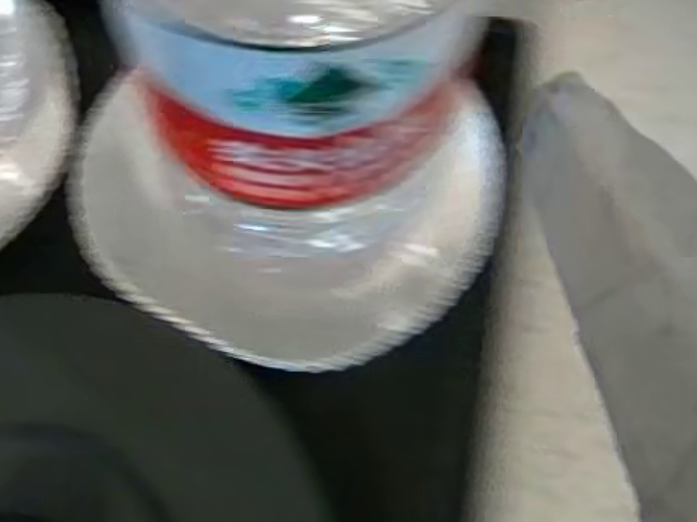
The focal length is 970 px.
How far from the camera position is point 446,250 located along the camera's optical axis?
0.713 ft

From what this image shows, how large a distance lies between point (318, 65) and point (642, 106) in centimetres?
13.7

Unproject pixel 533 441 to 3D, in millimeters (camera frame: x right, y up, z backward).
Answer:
(37, -37, -218)

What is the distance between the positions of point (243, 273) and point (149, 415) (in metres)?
0.037

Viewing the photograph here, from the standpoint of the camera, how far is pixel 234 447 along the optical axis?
0.669ft

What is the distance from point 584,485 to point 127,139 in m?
0.124

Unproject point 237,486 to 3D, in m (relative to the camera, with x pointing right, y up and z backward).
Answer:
(-0.023, -0.046, -0.200)

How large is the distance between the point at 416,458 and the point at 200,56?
4.51 inches

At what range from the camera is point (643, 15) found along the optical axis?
0.846 feet

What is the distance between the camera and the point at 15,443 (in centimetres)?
20.1

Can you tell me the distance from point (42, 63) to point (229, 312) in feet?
0.279

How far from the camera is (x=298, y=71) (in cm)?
13.2

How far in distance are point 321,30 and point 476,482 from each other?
117mm

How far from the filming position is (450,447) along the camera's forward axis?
0.709 feet

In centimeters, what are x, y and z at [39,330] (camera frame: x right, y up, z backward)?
(-7.0, -1.6, -21.2)

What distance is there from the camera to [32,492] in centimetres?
19.7

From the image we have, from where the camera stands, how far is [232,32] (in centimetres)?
12.9

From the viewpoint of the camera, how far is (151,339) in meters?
0.212
